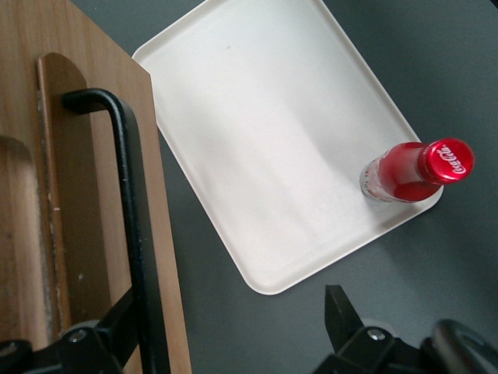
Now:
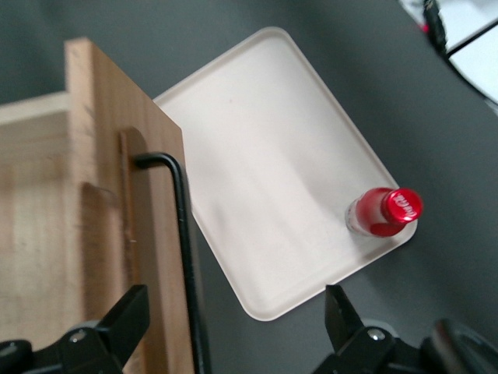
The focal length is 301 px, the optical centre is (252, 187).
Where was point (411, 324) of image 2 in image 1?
[430, 298]
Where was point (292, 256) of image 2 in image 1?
[300, 225]
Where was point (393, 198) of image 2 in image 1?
[436, 150]
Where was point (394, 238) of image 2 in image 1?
[416, 204]
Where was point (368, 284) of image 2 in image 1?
[384, 254]
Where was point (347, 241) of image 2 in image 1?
[362, 207]
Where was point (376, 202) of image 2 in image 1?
[408, 159]
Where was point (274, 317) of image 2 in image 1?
[278, 291]
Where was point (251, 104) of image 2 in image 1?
[253, 50]
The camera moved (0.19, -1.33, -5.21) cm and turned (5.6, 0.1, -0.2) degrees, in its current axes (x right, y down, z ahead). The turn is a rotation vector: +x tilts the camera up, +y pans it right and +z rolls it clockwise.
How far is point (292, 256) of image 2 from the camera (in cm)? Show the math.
In image 1: (300, 225)
Lens distortion: small
Corrected for the turn = (300, 225) rotated by (-5.6, -0.1, 0.2) degrees = (300, 256)
Disparity in x = 300 − 292 = 8 px, too small to triangulate
Depth by eye ≈ 42.8 cm
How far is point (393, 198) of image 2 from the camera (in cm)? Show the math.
In image 1: (436, 150)
Lens distortion: small
Corrected for the turn = (436, 150) rotated by (-5.6, -0.1, 0.2) degrees = (434, 180)
Disparity in x = 434 − 393 = 41 px
Pixels from centre = 434 − 252 = 182 px
Depth = (focal length × move right − pixels from centre × move ahead) ÷ disparity = (301 × 0.19 − 182 × (-5.21)) ÷ 41 = (57.19 − (-948.22)) ÷ 41 = 1005.41 ÷ 41 = 24.5 cm
